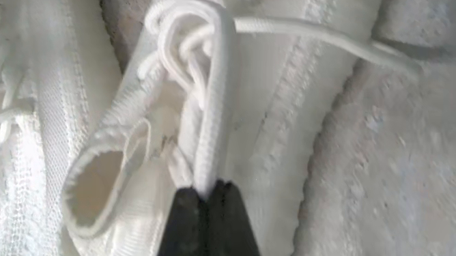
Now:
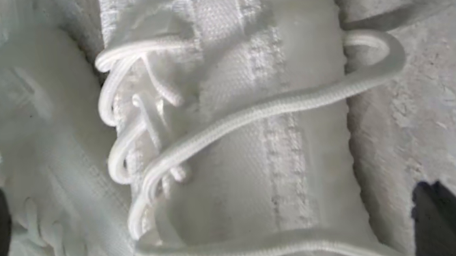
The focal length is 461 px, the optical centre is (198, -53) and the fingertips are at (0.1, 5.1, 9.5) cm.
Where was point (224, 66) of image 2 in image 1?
out of view
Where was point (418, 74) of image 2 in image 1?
[405, 98]
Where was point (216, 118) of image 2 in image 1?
[274, 19]
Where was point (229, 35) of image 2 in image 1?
out of view
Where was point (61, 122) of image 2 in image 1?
out of view
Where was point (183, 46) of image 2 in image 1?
out of view
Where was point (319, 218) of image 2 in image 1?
[288, 145]
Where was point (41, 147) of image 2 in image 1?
out of view
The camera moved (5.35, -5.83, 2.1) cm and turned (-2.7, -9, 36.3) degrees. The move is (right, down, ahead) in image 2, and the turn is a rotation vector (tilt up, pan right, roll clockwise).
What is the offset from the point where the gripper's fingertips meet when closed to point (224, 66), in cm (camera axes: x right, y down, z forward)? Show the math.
Match in image 1: out of view, so can't triangulate
Depth ≈ 15.1 cm
Right of the camera ≈ 0.8 cm
Down from the camera ≈ 3.6 cm
From the fingertips = (right, down, depth) - fingertips = (0.8, 3.6, 15.1) - (0.1, 5.1, 9.5) = (0.7, -1.5, 5.6) cm
Between the fingers? no
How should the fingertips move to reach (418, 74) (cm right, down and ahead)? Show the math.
Match in image 1: (405, 98)
Lens distortion: small
With the camera's turn undone = (405, 98) rotated by (2.7, 9, -36.3) degrees = (542, -99)
Shift in y = -99 - 74 = -173 px
Pixels from centre = -99 - (-53) = -46 px
Depth = (focal length * move down - pixels from centre * move ahead) / shift = (461 * (-5.83) - (-46) * 2.1) / (-173) = (-2687.63 - (-96.6)) / (-173) = -2591.03 / (-173) = 15.0 cm
Right of the camera ≈ 7.1 cm
Down from the camera ≈ 3.9 cm
From the fingertips = (right, down, depth) - fingertips = (7.1, 3.9, 15.0) - (0.1, 5.1, 9.5) = (7.0, -1.2, 5.5) cm
Between the fingers? no
